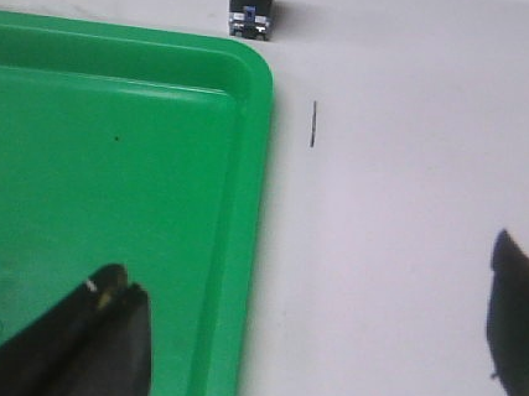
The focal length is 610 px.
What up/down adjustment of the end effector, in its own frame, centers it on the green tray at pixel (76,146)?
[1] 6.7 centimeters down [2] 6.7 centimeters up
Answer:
1
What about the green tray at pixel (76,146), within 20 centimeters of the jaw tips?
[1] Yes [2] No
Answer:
2
